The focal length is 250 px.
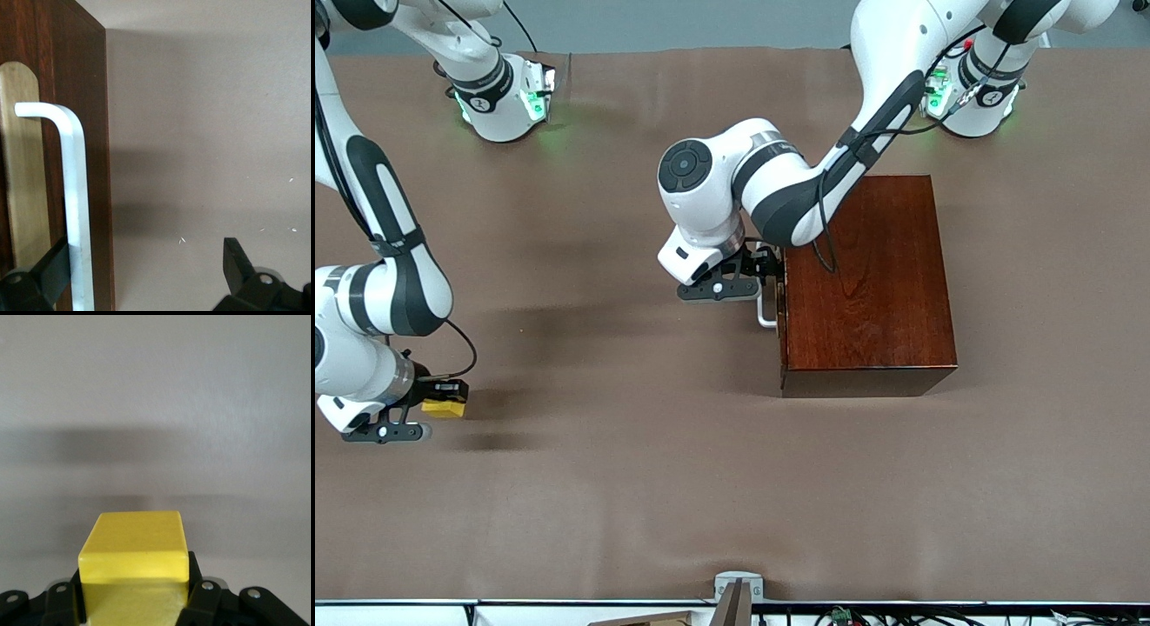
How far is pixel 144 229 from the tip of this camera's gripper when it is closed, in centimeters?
13.5

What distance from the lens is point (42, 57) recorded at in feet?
0.523

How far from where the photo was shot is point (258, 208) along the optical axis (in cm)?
26.6

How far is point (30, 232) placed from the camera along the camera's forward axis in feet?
0.461

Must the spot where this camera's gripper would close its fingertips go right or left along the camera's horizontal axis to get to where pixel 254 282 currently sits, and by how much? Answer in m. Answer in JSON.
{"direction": "right", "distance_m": 0.045}

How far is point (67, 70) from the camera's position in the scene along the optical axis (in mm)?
191

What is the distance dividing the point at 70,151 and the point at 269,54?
219mm

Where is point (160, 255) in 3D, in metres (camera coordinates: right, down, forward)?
(0.006, 0.119, 0.297)

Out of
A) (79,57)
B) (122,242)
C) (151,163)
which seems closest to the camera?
(79,57)

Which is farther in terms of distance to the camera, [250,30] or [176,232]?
[176,232]

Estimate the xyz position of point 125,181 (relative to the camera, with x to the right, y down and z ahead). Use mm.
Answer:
(-35, 30, 294)

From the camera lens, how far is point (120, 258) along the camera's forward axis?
1.012 feet

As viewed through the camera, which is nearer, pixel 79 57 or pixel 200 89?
pixel 79 57

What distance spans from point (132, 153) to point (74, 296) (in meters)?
0.172

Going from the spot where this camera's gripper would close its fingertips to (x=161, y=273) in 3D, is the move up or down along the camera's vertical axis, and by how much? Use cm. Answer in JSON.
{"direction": "down", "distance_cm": 7.8}

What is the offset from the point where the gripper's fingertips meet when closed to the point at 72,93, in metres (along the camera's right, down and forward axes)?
(-0.061, -0.113, 0.037)

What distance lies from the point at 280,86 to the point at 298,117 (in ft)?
0.116

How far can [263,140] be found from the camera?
0.840ft

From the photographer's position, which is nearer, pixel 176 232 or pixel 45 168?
pixel 45 168

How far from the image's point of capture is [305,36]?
236 millimetres

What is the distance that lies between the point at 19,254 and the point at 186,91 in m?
0.207

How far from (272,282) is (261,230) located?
0.602ft

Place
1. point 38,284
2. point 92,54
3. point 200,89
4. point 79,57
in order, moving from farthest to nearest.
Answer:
point 200,89 → point 92,54 → point 79,57 → point 38,284

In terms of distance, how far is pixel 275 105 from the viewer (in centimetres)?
24.9

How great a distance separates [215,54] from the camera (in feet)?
0.837

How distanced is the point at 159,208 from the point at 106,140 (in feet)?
0.321

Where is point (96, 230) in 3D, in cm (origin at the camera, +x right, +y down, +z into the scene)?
(-6.0, 7.5, 25.4)
